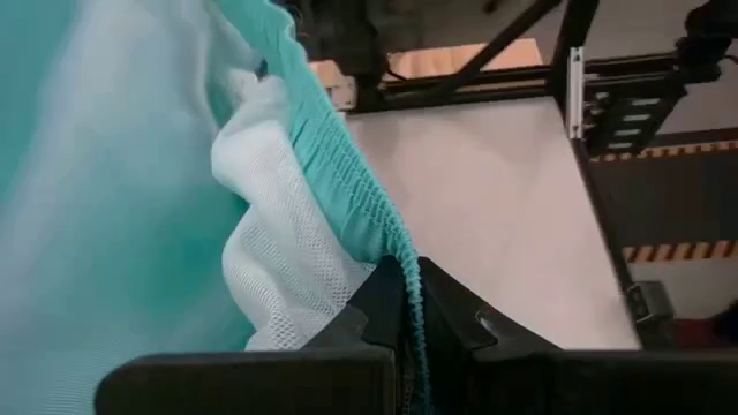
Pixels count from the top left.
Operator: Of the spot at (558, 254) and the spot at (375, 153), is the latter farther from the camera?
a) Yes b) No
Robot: a)
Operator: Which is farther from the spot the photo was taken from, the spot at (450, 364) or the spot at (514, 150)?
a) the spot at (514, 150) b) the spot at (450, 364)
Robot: a)
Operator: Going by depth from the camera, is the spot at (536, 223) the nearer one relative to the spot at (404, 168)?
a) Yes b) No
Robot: a)
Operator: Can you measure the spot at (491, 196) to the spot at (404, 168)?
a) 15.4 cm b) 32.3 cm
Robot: a)
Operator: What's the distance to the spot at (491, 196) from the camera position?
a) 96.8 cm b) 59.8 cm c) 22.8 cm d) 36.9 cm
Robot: b)
